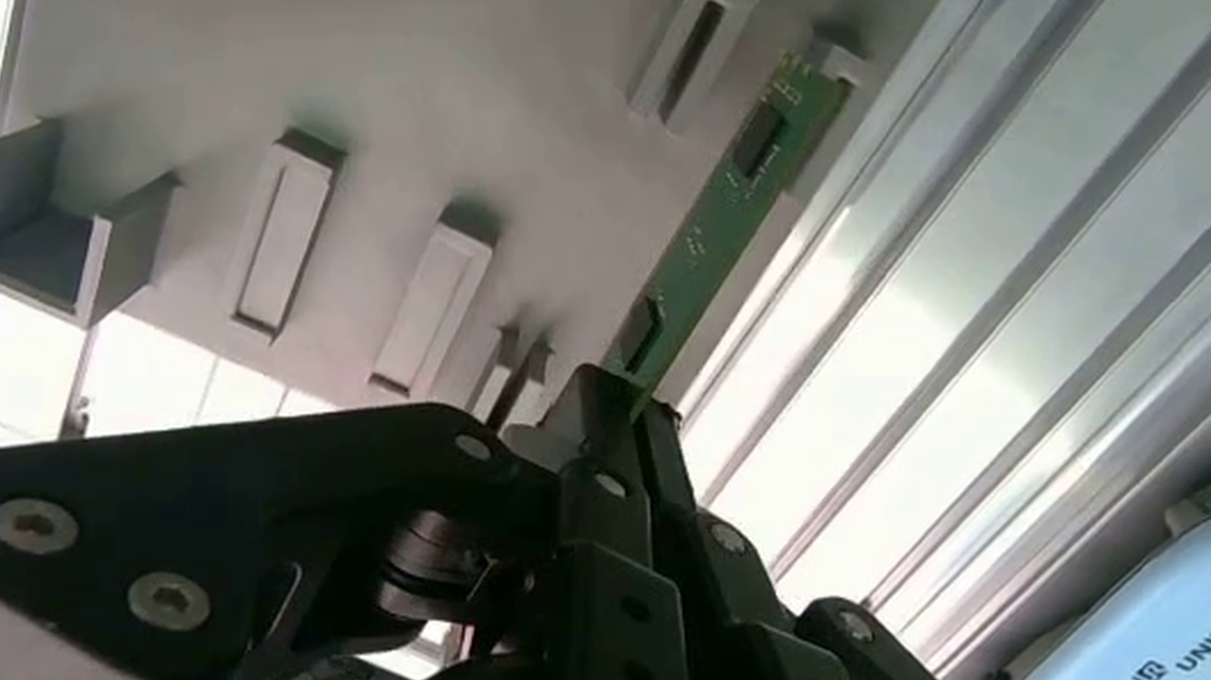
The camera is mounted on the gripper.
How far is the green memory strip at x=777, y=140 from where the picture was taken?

It's roughly 16.1 cm from the lens.

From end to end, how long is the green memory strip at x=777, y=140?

That's around 6.2 cm.

